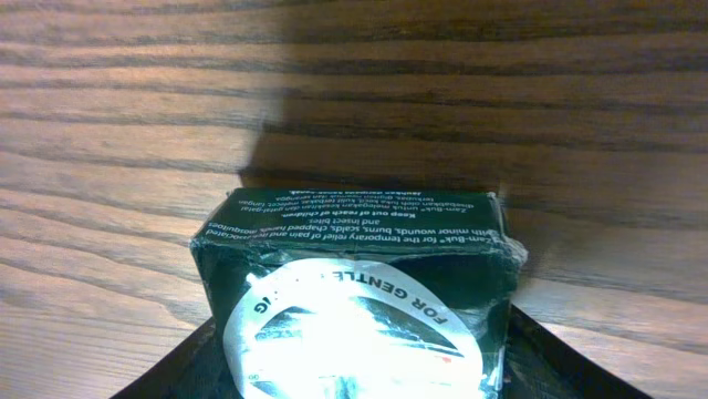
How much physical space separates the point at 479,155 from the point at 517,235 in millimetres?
23

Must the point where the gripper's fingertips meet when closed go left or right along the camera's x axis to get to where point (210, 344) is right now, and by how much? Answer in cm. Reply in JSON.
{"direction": "left", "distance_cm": 2.9}

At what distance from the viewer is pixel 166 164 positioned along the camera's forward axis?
97 mm

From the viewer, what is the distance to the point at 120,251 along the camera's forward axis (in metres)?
0.117

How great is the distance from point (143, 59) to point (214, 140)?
2.4cm

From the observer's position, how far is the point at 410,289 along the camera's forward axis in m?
0.064

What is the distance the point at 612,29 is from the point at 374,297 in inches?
2.53

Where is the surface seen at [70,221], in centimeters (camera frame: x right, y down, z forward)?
(-9.1, 0.8, 11.6)

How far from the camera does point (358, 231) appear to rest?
2.68 inches

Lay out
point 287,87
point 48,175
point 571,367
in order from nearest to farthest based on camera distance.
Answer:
1. point 571,367
2. point 287,87
3. point 48,175

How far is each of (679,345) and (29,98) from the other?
183 millimetres

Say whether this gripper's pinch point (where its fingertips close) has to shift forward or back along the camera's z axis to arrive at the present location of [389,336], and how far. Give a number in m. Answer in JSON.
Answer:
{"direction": "back", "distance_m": 0.027}

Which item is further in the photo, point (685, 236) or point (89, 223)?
point (89, 223)

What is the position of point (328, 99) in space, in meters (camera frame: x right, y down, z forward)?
(-0.005, -0.022, 0.080)

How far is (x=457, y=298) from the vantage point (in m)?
0.064

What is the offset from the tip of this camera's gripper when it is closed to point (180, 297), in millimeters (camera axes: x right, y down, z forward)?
(-58, -1, 27)

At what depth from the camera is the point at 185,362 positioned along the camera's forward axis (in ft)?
0.211

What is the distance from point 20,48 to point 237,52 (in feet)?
0.194

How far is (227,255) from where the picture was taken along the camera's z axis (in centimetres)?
6.7

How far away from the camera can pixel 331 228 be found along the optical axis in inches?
2.72

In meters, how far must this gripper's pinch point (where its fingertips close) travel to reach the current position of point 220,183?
0.052

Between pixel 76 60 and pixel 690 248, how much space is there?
151 mm

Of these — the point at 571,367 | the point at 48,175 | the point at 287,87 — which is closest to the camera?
the point at 571,367

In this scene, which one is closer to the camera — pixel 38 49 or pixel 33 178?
pixel 38 49

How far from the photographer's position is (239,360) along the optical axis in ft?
0.249

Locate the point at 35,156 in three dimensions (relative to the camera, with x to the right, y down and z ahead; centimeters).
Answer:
(-9.4, -1.2, 10.6)
